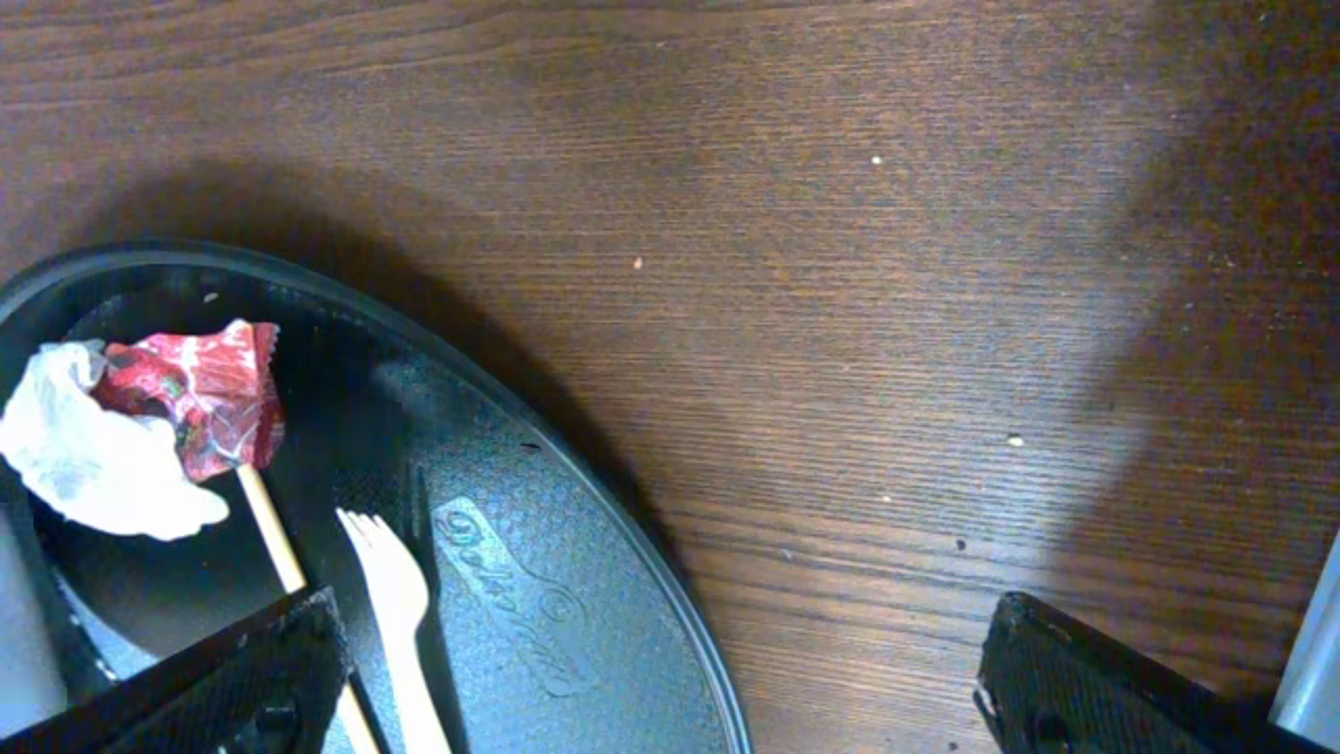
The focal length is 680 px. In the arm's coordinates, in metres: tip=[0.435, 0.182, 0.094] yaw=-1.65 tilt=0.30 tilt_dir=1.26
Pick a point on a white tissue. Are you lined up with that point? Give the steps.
White tissue: pixel (91, 457)
Going straight down, the gripper lands at: (773, 377)
Offset right in the image ≈ -0.236 m
Offset up in the image ≈ -0.047 m
Image right, in the arm's axes = (cos(yaw), sin(yaw)) = (cos(-1.65), sin(-1.65)) = (-0.079, -0.997)
Image up, in the arm's axes = (-sin(yaw), cos(yaw)) = (0.997, -0.079)
Move = offset right × image right + offset up × image up = -0.236 × (-0.079, -0.997) + (-0.047) × (0.997, -0.079) = (-0.028, 0.239) m
Target = tip + move = (0.435, 0.182) + (-0.028, 0.239) = (0.407, 0.421) m
Length of the move = √((-0.028)² + 0.239²) = 0.241 m
Lined up (within 0.02 m)? 0.241 ≥ 0.02, so no
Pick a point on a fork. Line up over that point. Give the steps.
Fork: pixel (398, 587)
Going straight down, the gripper lands at: (773, 377)
Offset right in the image ≈ -0.134 m
Offset up in the image ≈ -0.098 m
Image right, in the arm's axes = (cos(yaw), sin(yaw)) = (cos(-1.65), sin(-1.65)) = (-0.079, -0.997)
Image up, in the arm's axes = (-sin(yaw), cos(yaw)) = (0.997, -0.079)
Move = offset right × image right + offset up × image up = -0.134 × (-0.079, -0.997) + (-0.098) × (0.997, -0.079) = (-0.087, 0.141) m
Target = tip + move = (0.435, 0.182) + (-0.087, 0.141) = (0.348, 0.323) m
Length of the move = √((-0.087)² + 0.141²) = 0.166 m
Lined up already (within 0.02 m)? 0.166 ≥ 0.02, so no
